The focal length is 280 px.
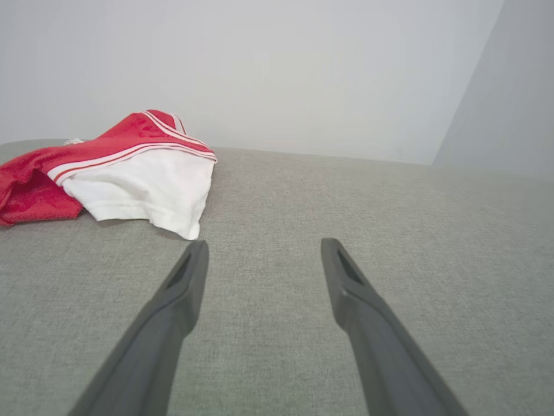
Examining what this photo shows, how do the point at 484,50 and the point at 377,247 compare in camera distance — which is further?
the point at 484,50

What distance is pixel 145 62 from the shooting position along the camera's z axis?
0.525 meters

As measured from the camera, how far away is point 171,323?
0.230 ft

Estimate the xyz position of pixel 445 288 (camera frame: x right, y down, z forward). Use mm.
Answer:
(143, 68, 242)

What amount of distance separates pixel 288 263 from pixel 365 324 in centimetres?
17.2

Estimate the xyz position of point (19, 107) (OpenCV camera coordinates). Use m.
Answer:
(-0.526, -0.206, 0.534)

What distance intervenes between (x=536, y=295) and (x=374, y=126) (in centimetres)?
49.1

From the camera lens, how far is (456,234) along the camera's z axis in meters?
0.301

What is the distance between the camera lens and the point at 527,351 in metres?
0.210

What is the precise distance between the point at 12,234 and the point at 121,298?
0.438 ft

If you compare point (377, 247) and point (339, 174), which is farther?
point (339, 174)

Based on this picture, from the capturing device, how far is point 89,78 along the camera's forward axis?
526mm

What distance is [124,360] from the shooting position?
0.191 feet

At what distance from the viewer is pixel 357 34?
1.789ft

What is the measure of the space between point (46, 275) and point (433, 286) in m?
0.311

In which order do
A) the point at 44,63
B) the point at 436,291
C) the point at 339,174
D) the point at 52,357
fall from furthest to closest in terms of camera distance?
the point at 44,63 > the point at 339,174 > the point at 436,291 > the point at 52,357

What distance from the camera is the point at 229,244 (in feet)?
0.824

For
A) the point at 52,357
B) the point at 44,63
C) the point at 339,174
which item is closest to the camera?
the point at 52,357

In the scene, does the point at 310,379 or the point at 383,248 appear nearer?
the point at 310,379

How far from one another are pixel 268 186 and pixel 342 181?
0.321ft

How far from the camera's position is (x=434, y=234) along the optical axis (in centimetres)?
29.5

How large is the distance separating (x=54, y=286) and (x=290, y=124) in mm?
537

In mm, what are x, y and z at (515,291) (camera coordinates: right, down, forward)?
(212, 74, 251)
